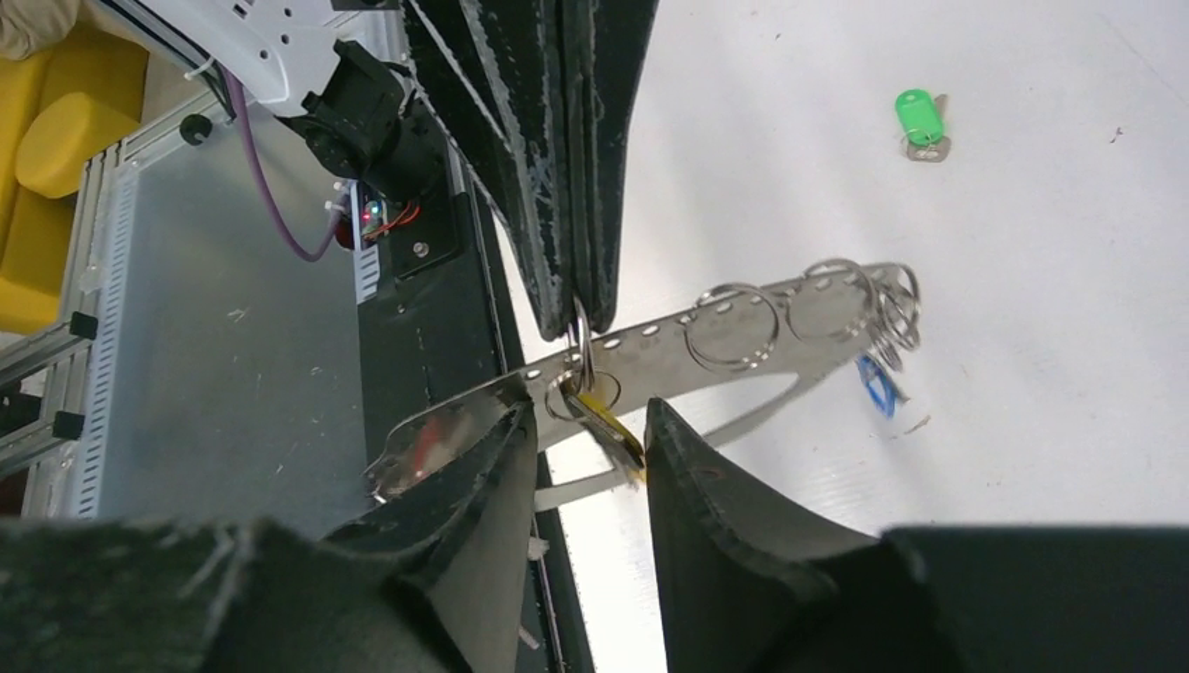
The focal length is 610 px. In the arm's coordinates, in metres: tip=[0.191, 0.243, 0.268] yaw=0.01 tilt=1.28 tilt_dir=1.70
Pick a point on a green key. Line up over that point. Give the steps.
Green key: pixel (919, 112)
Spot straight below the gripper: (589, 414)
Offset right in the picture ≈ 0.140 m
Offset up in the picture ≈ 0.253 m
Picture right, in the arm's axes = (cos(yaw), sin(yaw)) = (cos(0.01), sin(0.01)) = (1.000, 0.010)
Picture up, in the arm's axes = (-sin(yaw), cos(yaw)) = (-0.010, 1.000)
Move = offset right * picture right + offset up * picture up = 0.140 * (1.000, 0.010) + 0.253 * (-0.010, 1.000) = (0.137, 0.254) m
Target = tip + move = (0.191, 0.243) + (0.137, 0.254) = (0.328, 0.497) m
Length of the move = sqrt(0.137^2 + 0.254^2) = 0.289 m
Lined up before moving (within 0.02 m)? 0.289 >= 0.02, so no
